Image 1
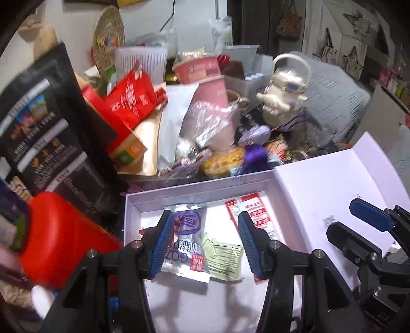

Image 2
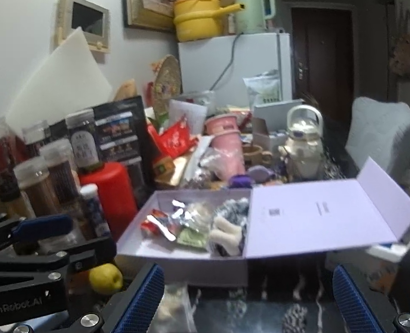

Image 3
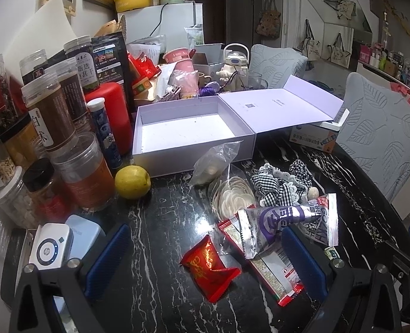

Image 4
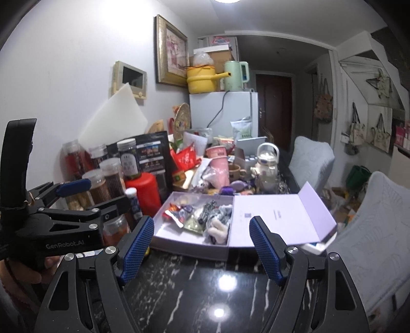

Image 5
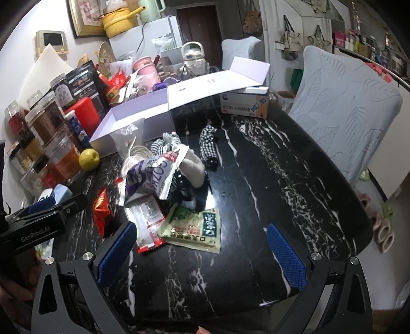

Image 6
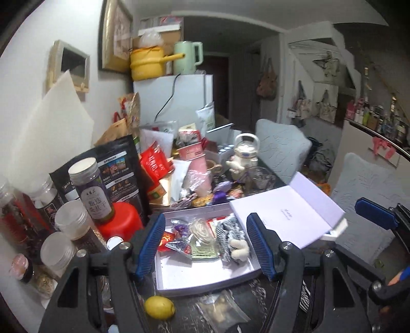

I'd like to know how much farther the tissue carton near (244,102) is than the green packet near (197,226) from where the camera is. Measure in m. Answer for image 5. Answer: 0.149 m.
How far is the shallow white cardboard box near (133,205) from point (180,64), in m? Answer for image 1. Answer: 0.237 m.
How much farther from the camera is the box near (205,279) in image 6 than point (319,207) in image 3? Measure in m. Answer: 0.126 m.
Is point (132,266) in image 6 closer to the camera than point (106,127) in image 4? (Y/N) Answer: Y.
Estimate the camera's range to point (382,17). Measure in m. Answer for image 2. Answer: 2.327 m.
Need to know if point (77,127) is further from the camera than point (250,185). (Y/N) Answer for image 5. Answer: Y.
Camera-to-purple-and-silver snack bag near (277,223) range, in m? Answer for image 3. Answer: 0.181 m.
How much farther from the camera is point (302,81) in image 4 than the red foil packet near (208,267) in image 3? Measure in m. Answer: 2.290 m.
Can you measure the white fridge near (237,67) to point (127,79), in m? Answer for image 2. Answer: 0.492 m.
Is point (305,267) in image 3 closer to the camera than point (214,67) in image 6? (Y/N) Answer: Y.
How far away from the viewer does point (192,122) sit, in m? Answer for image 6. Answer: 1.015 m.
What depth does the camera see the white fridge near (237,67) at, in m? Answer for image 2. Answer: 1.133 m.
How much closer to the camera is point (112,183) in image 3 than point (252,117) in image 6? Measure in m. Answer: 2.708 m.
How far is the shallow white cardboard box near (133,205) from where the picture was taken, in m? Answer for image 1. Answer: 0.215 m.
